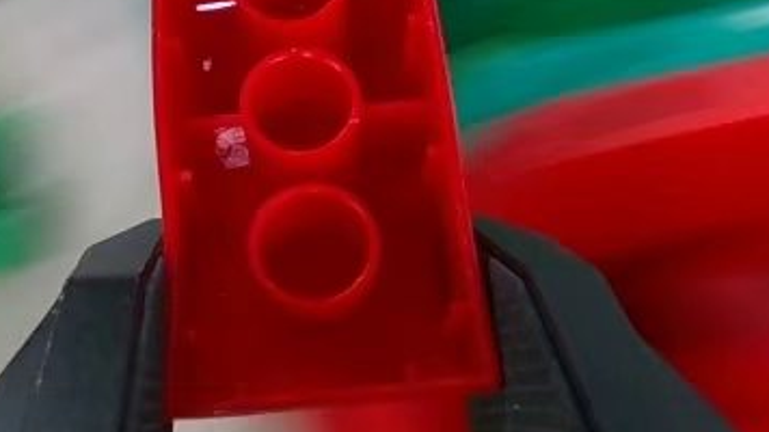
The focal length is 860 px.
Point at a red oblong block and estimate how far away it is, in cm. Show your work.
Pixel: (318, 245)
Endpoints: (159, 144), (451, 118)
Size in the image = √((451 − 159)² + (144 − 118)²) = 293 px
Real size ≈ 3.0 cm
Distance = focal length × real size ÷ size in the image = 860 × 3.0 ÷ 293 = 8.8 cm
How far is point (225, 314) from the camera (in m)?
0.084
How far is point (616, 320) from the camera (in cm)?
7.1
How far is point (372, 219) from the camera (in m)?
0.086
